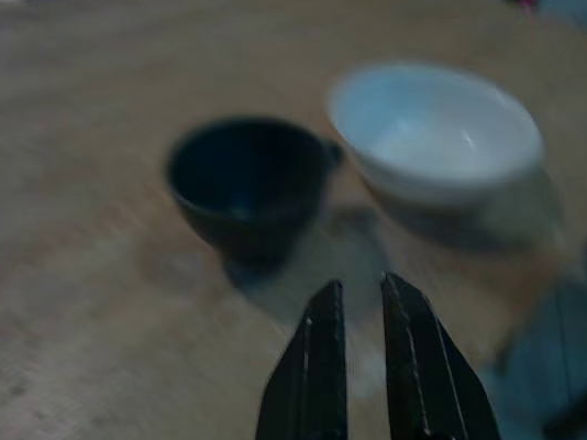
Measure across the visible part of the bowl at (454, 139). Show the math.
Real span ≈ 15.5 cm
Edges: (332, 122), (542, 152)
Apparent span = √((542 - 332)² + (152 - 122)²) = 212 px
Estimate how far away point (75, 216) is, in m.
0.307
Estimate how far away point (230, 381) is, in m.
0.231
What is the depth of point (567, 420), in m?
0.811
